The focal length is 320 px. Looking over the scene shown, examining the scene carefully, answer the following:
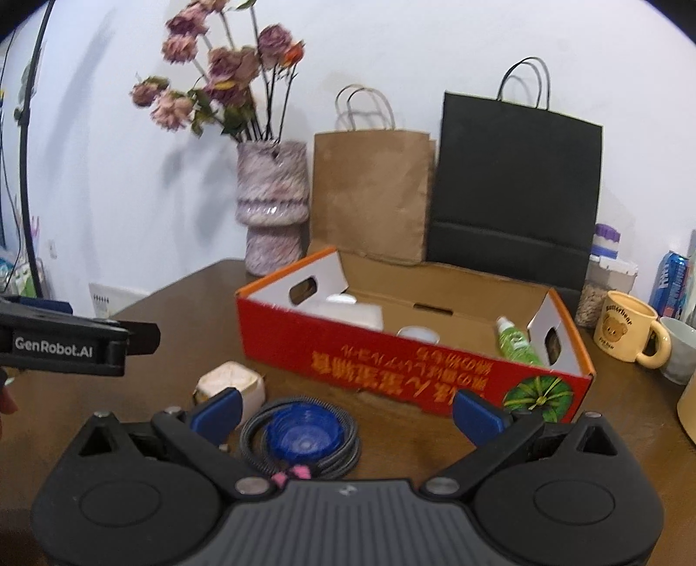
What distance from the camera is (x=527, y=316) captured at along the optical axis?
0.41m

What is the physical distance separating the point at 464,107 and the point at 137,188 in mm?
843

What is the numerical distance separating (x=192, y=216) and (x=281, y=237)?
0.33 metres

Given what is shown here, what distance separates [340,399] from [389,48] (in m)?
0.59

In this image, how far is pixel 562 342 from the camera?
0.925ft

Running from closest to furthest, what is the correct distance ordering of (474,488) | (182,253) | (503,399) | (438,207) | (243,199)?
(474,488), (503,399), (438,207), (243,199), (182,253)

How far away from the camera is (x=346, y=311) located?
0.35 m

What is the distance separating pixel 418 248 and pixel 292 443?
15.17 inches

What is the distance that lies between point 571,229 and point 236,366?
469 mm

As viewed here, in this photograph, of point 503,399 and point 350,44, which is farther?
point 350,44

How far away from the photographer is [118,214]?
2.563 feet

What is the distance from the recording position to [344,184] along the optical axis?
20.37 inches

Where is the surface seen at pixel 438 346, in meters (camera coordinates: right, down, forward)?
(0.068, 0.023, 0.236)

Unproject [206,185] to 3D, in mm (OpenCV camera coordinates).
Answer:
(-330, -301, 660)

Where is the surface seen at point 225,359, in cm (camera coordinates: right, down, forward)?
(-13.1, 4.8, 32.7)

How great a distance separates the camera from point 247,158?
47.3cm

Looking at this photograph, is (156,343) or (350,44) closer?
(156,343)

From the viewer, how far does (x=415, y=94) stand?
468mm

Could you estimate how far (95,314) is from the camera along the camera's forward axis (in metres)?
1.01

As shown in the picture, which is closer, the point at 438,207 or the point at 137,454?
the point at 137,454

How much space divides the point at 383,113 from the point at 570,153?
0.33 metres

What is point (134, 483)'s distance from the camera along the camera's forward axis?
0.156 feet

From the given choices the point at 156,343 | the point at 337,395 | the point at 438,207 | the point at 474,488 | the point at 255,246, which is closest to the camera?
the point at 474,488
